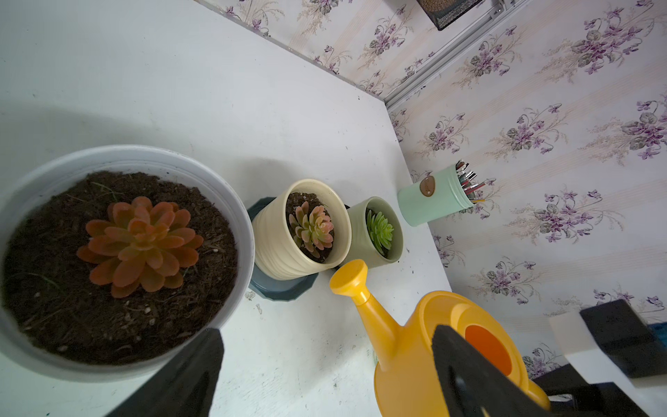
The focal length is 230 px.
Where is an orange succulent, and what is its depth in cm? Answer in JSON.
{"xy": [140, 246], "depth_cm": 14.5}
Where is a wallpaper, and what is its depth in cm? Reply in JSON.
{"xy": [545, 106], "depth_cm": 60.5}
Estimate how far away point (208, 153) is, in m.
0.316
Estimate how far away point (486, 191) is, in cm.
69.8
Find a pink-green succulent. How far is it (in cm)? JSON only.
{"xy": [311, 228], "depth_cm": 28.0}
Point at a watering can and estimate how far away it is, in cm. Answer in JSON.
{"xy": [408, 393], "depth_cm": 20.8}
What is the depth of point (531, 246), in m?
0.630
